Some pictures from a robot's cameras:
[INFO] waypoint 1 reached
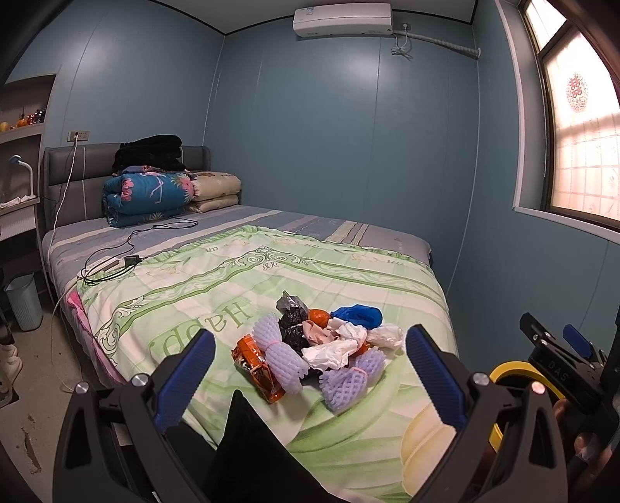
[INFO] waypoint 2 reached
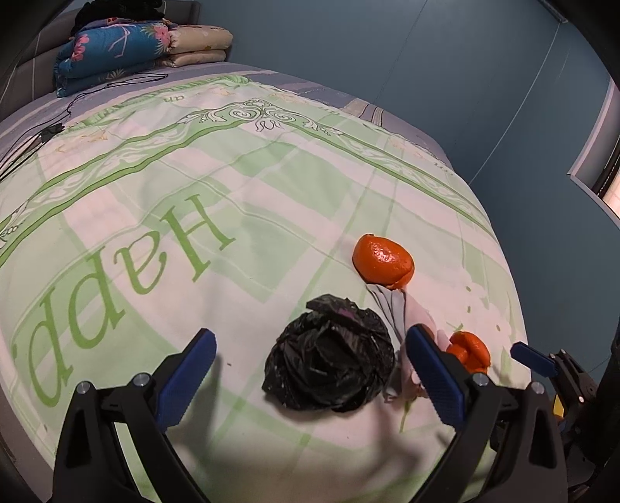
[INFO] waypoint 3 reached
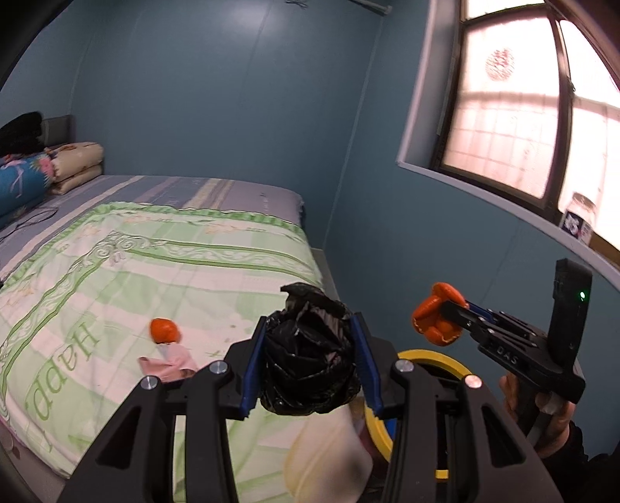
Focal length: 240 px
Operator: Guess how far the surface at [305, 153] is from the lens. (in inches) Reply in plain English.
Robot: Around 63.1 inches.
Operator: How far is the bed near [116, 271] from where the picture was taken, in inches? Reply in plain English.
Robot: 18.1 inches.
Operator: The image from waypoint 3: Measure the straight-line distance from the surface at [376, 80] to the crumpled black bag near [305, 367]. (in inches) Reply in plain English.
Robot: Estimated: 68.5 inches.
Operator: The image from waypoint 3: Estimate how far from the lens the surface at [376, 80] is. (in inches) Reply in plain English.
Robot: 47.2 inches from the camera.
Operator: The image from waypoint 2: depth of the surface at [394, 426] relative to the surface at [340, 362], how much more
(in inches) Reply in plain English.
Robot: Estimated 1.5 inches.
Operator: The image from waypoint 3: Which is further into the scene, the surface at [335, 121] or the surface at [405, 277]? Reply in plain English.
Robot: The surface at [335, 121] is the more distant one.
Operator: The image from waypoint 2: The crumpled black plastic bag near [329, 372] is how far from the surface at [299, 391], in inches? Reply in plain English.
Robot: That's roughly 0.8 inches.
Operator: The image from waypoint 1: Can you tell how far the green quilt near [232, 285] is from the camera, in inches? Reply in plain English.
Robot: Around 24.6 inches.
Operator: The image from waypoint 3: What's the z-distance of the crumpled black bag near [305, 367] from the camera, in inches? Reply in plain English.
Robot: Depth: 3.5 inches.
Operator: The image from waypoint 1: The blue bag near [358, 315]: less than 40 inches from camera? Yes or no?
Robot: yes
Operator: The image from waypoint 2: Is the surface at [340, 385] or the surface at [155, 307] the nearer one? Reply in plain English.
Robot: the surface at [340, 385]
